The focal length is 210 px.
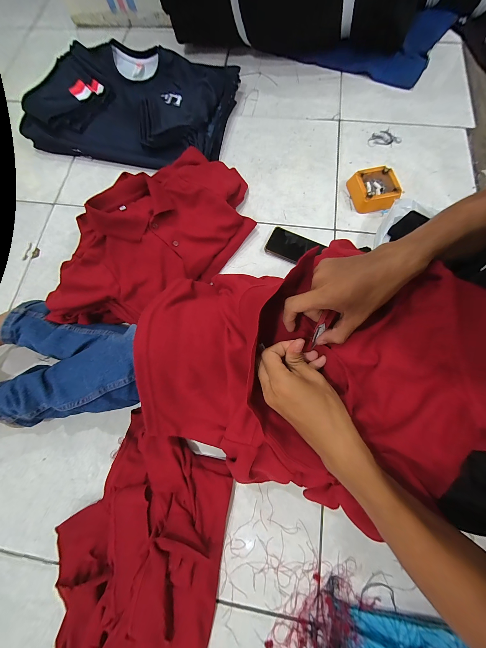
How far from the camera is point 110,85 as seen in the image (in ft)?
1.999

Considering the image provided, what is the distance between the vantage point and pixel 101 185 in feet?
1.962

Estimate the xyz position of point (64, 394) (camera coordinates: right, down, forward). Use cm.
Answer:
(-29.6, 11.7, 35.6)

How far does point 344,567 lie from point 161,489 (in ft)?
1.190

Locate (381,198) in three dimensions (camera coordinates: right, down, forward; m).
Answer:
(0.351, -0.318, 0.542)

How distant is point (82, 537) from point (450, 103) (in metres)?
1.404

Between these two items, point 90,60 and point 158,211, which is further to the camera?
point 90,60

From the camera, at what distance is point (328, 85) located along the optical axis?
70.6cm

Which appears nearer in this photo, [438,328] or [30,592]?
[438,328]

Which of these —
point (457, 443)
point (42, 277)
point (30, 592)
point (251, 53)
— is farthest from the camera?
point (251, 53)

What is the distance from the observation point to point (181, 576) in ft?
1.194

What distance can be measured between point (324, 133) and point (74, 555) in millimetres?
1158

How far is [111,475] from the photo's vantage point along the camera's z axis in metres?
0.414

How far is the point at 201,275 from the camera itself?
50.7cm

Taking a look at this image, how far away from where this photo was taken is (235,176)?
59.6 centimetres

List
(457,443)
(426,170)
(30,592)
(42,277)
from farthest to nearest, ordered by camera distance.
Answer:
1. (426,170)
2. (42,277)
3. (30,592)
4. (457,443)

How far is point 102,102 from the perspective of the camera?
620 mm

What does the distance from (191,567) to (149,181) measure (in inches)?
29.88

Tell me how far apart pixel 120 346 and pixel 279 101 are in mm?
895

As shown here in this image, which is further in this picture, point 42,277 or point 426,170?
point 426,170

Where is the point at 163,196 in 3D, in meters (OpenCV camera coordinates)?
(-0.185, -0.294, 0.495)

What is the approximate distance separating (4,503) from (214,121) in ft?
3.321

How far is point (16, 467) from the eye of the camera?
1.430 ft
